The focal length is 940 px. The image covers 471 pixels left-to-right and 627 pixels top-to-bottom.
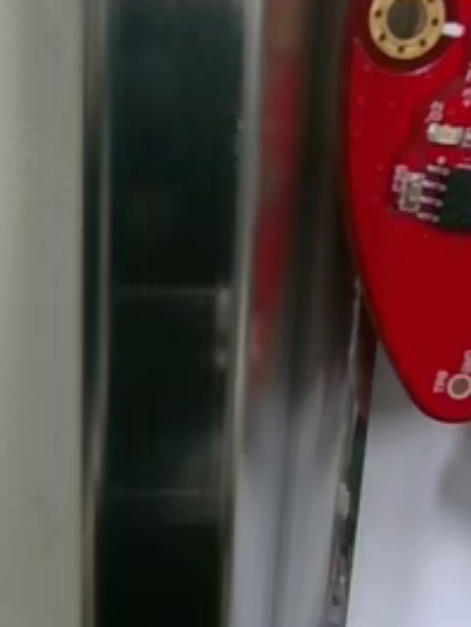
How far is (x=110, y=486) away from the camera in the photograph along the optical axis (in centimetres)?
6.7

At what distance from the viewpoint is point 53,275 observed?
95 millimetres

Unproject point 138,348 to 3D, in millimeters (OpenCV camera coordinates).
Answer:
(-7, 3, 65)

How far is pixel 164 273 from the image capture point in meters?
0.06

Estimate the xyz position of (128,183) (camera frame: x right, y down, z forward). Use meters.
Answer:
(-0.007, -0.009, 0.063)

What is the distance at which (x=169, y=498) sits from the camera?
6.8 cm

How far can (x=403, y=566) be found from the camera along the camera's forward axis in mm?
101

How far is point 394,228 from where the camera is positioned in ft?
0.26

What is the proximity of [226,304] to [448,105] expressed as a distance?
2.6 cm

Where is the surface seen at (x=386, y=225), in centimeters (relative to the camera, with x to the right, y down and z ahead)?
(1.2, -0.7, 7.9)

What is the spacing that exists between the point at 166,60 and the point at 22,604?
0.07 m

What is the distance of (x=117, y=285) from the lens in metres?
0.06

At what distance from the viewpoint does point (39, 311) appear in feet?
0.31

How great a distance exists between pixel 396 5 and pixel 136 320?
32mm

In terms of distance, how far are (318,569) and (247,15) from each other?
0.192 ft

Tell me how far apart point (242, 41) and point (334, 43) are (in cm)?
1.6

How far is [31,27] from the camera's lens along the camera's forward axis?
0.293 feet
